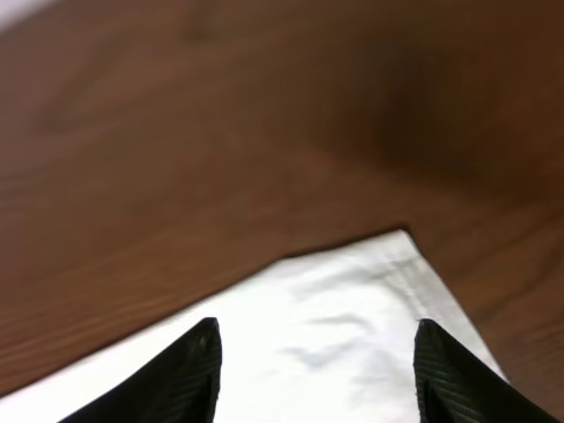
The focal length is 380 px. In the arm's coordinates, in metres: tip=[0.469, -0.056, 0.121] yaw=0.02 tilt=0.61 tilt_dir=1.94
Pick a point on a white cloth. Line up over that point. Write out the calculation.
White cloth: pixel (323, 315)
Going straight down, the gripper lands at: (372, 301)
Offset right in the image ≈ -0.029 m
Offset up in the image ≈ -0.009 m
Image right, in the arm's axes = (cos(yaw), sin(yaw)) = (cos(0.02), sin(0.02)) = (1.000, 0.020)
Image up, in the arm's axes = (-sin(yaw), cos(yaw)) = (-0.020, 1.000)
Move = offset right × image right + offset up × image up = -0.029 × (1.000, 0.020) + (-0.009) × (-0.020, 1.000) = (-0.029, -0.010) m
New position = tip + move = (0.469, -0.056) + (-0.029, -0.010) = (0.440, -0.066) m
Length of the move = √((-0.029)² + (-0.010)²) = 0.031 m
Lined up before moving (within 0.02 m)? 0.031 ≥ 0.02, so no
